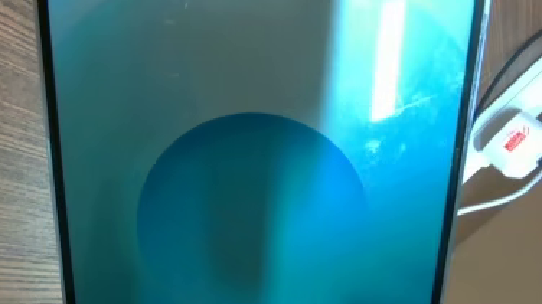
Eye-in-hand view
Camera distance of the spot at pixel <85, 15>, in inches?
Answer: 2.9 inches
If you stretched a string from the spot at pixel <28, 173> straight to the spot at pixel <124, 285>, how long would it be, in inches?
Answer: 5.0 inches
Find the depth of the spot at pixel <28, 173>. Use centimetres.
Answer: 18.6 centimetres
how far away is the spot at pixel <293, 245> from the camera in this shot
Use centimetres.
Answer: 8.2 centimetres
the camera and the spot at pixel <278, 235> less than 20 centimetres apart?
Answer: yep
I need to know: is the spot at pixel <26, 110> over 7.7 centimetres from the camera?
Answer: yep
